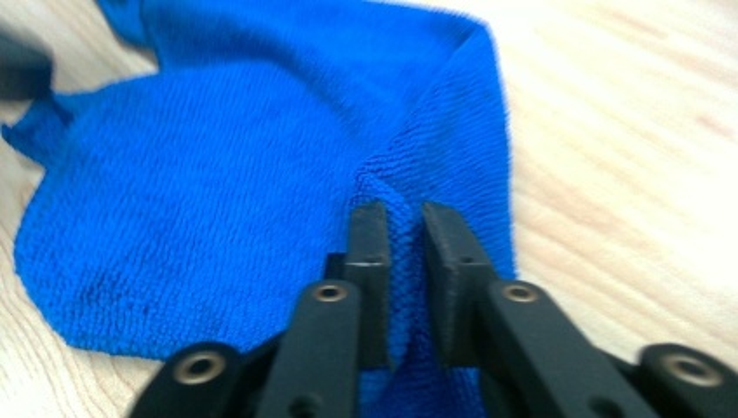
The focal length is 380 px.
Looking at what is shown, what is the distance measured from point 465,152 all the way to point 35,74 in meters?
0.123

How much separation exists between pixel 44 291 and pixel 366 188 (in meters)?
0.083

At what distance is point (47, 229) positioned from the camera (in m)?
0.097

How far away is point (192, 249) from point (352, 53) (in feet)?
0.362

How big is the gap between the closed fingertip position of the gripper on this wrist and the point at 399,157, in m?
0.021

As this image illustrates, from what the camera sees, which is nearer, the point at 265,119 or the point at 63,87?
the point at 265,119

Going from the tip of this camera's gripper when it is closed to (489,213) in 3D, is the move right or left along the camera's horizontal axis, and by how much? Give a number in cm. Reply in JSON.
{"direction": "right", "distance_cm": 2.9}

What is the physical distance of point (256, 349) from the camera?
0.064 metres

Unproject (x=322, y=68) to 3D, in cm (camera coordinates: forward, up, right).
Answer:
(13.8, 5.1, -1.7)

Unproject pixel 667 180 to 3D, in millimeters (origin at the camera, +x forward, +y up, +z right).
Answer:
(156, 12, 124)

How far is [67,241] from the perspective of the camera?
96 mm

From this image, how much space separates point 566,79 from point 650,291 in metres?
0.108

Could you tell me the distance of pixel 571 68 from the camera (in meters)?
0.190

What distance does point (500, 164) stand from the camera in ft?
0.422

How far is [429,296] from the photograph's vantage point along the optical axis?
0.292 ft

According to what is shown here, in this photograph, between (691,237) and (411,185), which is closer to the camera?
(411,185)

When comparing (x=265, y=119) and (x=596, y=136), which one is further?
(x=596, y=136)

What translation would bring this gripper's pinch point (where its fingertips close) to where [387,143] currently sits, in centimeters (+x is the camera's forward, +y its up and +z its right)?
(0.5, 2.7, -0.3)

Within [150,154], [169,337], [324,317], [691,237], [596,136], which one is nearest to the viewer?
[324,317]

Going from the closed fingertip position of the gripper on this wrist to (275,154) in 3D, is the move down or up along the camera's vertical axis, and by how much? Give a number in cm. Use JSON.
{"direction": "up", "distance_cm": 2.4}

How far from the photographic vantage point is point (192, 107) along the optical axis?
0.125m

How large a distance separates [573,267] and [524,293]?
3.10 inches

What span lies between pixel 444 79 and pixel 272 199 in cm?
7.2

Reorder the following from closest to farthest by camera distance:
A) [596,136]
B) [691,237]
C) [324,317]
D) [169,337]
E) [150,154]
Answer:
[324,317] < [169,337] < [150,154] < [691,237] < [596,136]

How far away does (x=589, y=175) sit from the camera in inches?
6.10

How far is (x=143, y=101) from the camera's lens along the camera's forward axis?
4.80 inches

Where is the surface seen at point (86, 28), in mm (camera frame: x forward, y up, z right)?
(190, 91, -143)
